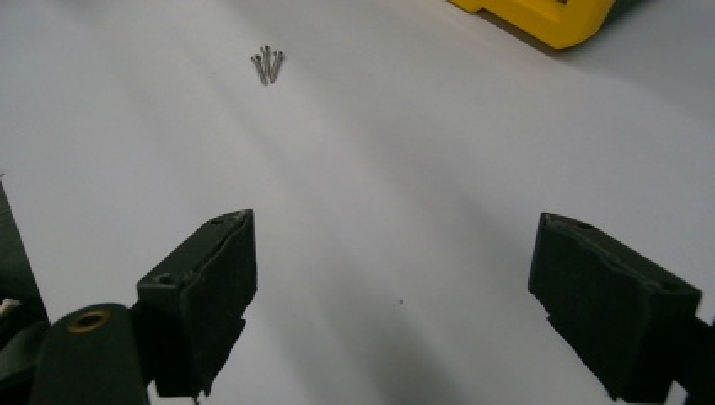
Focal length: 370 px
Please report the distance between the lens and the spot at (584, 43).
22.5 centimetres
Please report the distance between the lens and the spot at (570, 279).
7.9 centimetres
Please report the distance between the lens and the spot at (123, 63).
25.2 centimetres
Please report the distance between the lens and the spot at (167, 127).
21.7 centimetres
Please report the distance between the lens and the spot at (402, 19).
25.2 centimetres
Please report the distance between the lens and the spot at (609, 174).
17.6 centimetres
